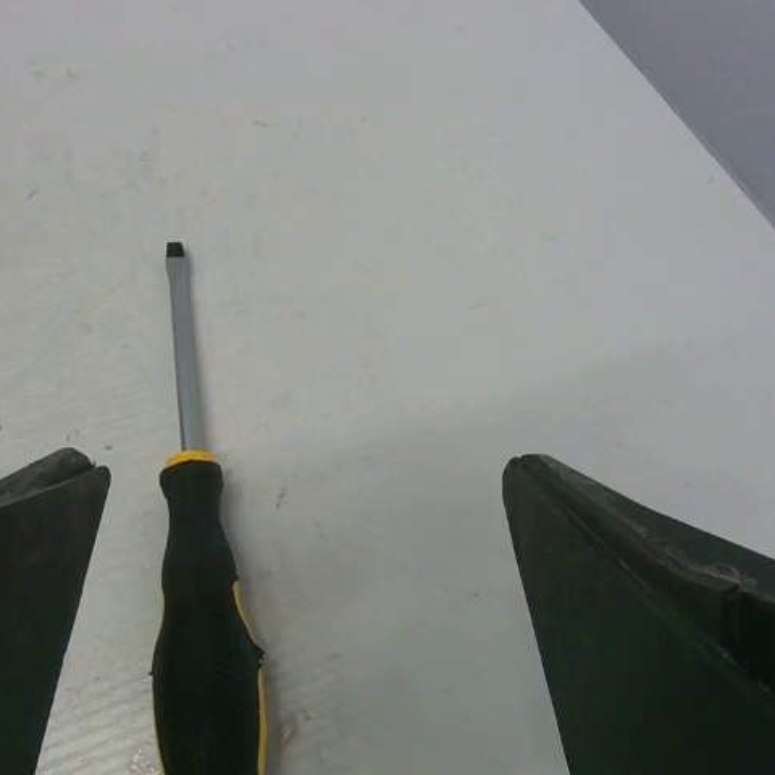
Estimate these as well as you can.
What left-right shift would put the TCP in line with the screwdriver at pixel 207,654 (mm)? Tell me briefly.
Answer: Something like 25 millimeters to the left.
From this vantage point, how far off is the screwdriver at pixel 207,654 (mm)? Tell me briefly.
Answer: 181 millimeters or so.
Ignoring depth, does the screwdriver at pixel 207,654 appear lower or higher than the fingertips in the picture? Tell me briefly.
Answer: In the picture, the screwdriver at pixel 207,654 appears lower than the fingertips.
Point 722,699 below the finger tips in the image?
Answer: Yes.
